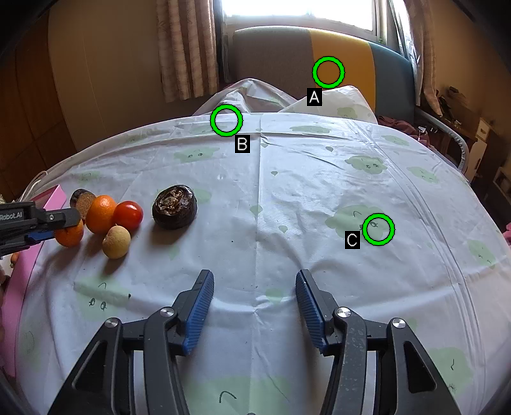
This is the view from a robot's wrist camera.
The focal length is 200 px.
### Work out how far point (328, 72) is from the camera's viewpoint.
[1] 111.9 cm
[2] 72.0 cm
[2]

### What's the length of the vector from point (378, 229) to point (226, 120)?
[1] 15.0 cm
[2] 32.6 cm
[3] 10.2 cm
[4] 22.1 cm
[2]

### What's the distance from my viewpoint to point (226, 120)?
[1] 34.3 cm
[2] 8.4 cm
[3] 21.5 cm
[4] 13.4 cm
[1]

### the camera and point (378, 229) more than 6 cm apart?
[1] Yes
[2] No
[1]

